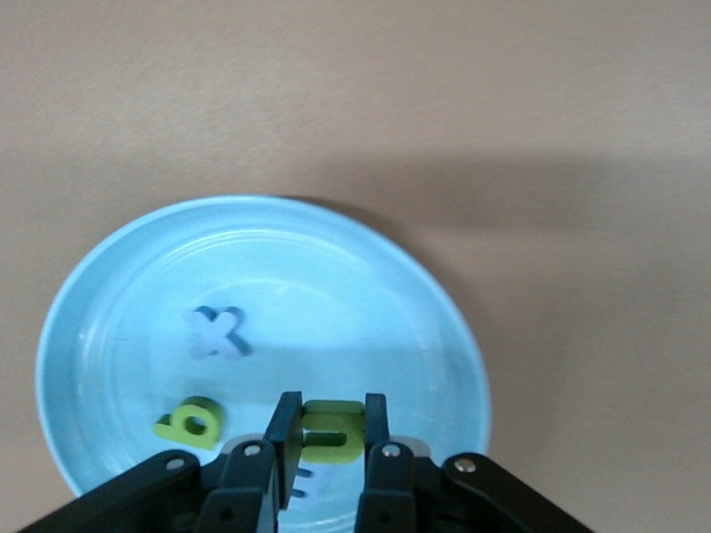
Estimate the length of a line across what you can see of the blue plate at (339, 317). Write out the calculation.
Real size ~ 18.0 cm
Edges: (38, 354), (461, 318)
Apparent size = sqrt((461 - 38)**2 + (354 - 318)**2) = 425 px
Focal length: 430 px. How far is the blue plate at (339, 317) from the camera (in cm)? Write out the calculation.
Depth = focal length * real size / apparent size = 430 * 18.0 / 425 = 18.2 cm
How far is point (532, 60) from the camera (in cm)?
17.2
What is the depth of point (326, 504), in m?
0.221
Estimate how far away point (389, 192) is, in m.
0.187
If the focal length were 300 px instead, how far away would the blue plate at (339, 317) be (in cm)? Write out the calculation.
Depth = focal length * real size / apparent size = 300 * 18.0 / 425 = 12.7 cm
